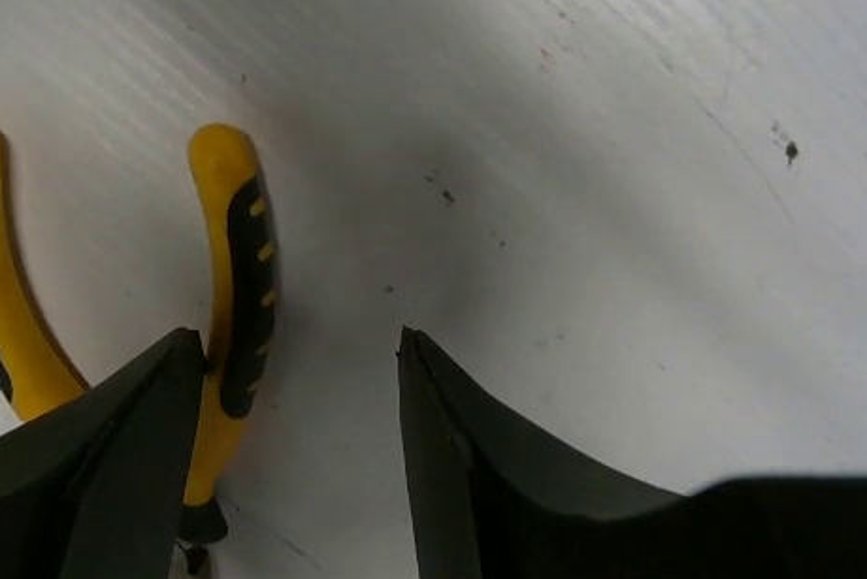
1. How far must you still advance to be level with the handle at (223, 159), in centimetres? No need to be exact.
2 cm
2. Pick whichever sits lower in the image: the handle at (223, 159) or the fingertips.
The fingertips
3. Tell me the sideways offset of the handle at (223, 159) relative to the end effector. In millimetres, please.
Left: 13 mm
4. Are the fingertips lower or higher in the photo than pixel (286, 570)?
Higher
